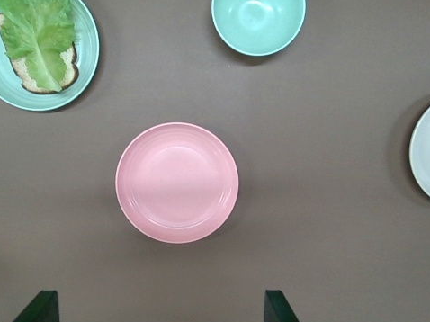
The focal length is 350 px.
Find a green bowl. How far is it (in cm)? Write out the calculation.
Location: (258, 7)
Edge pixels: (210, 7), (306, 7)
Span in pixels = 306 - 210 = 96 px
Real span ~ 13.7 cm
Depth = focal length * real span / span in pixels = 350 * 13.7 / 96 = 49.9 cm
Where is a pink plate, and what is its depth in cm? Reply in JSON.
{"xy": [177, 181], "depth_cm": 58.3}
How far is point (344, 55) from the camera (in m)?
0.56
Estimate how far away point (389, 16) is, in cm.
54.6
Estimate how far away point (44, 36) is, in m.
0.53
